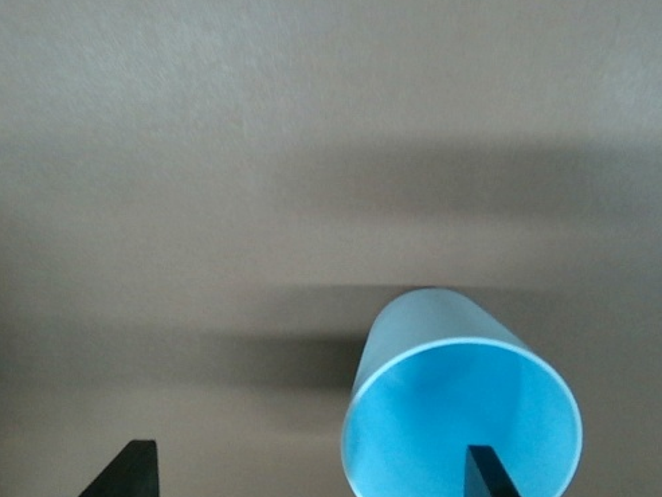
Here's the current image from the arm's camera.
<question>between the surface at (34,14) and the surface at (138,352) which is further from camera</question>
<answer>The farther one is the surface at (138,352).</answer>
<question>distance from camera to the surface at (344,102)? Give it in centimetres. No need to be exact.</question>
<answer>Roughly 22 cm.</answer>
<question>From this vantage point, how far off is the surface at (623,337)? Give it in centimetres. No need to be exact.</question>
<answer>The depth is 24 cm.</answer>
